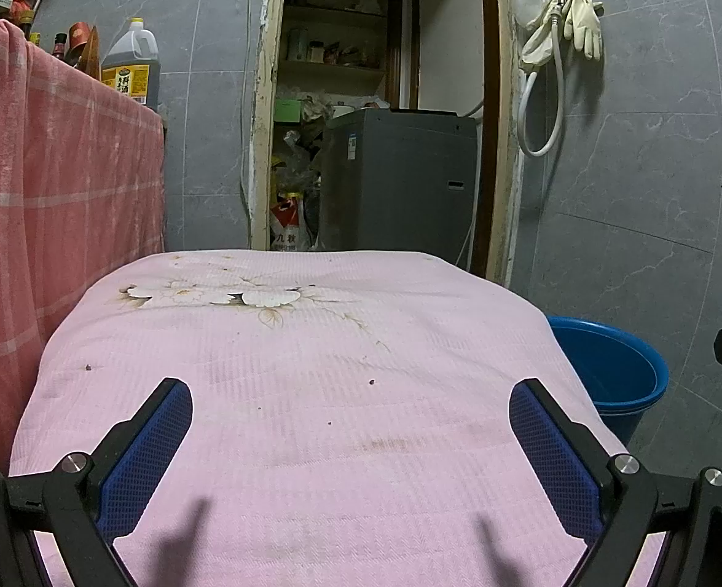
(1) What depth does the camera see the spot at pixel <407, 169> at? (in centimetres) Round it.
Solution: Approx. 131 cm.
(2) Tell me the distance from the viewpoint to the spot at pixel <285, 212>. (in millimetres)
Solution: Approx. 1773 mm.
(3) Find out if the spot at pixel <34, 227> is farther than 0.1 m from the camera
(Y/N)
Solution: Y.
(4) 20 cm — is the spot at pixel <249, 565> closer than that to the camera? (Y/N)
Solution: Y.
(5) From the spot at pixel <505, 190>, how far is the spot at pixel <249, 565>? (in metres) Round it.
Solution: Approx. 1.14 m.
